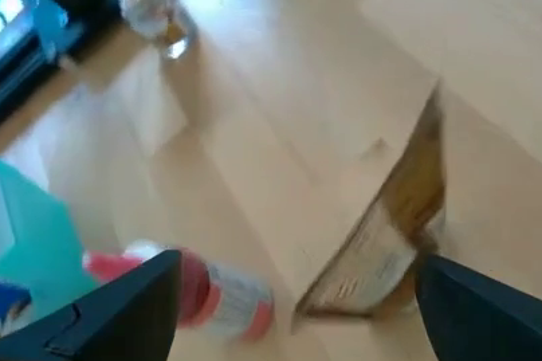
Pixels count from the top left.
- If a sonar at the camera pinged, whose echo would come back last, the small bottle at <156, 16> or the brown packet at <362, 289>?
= the small bottle
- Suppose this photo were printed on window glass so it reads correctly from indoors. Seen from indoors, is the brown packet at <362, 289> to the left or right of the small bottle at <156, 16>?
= right
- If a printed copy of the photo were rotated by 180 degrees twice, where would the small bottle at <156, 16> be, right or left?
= left
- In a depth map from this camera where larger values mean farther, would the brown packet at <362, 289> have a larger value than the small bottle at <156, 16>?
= no
